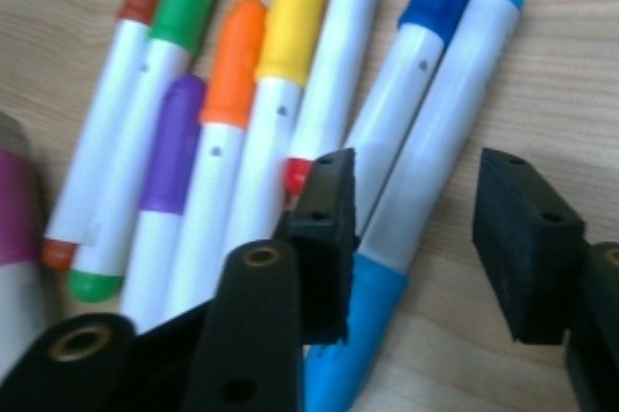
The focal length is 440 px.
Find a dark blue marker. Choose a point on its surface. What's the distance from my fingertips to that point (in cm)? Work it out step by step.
Where the fingertips would meet: at (407, 193), depth ≈ 11.2 cm
Dark blue marker: at (431, 25), depth ≈ 12.6 cm
Forward = object depth - fingertip depth = 12.6 - 11.2 = 1.4 cm
Right of the fingertips ≈ 0.8 cm
Down from the fingertips ≈ -4.7 cm
Distance = sqrt(forward^2 + right^2 + down^2) = sqrt(1.4^2 + 0.8^2 + (-4.7)^2) = 5.0 cm
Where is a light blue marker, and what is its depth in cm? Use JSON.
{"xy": [439, 128], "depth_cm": 11.9}
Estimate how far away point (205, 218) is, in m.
0.131
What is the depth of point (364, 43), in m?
0.139
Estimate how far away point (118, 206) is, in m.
0.143
